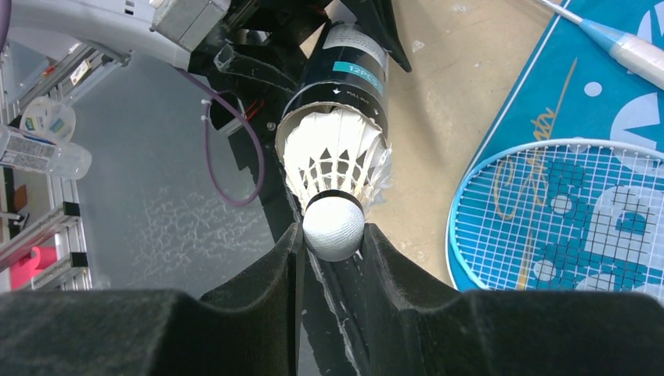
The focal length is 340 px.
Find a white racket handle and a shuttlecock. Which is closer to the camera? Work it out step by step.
White racket handle: pixel (640, 56), depth ≈ 33.2 cm
Shuttlecock: pixel (337, 153), depth ≈ 16.6 cm
Comparison: 16.6 < 33.2
Closer to the camera: shuttlecock
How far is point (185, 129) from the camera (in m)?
0.594
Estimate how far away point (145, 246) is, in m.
0.586
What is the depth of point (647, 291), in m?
0.312
